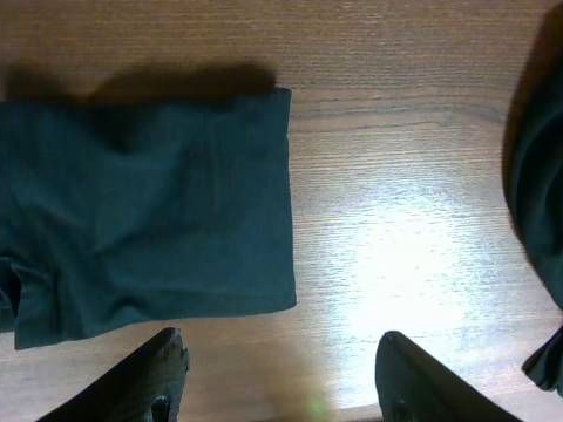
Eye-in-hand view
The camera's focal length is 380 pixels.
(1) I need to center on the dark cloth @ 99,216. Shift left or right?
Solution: Left!
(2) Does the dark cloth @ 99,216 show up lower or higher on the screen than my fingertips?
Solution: In the frame, the dark cloth @ 99,216 appears higher than the fingertips.
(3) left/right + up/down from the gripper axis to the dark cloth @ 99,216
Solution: Move 11.3 cm to the left and 3.0 cm down.
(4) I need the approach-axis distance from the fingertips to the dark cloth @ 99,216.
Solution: 14.1 cm more.
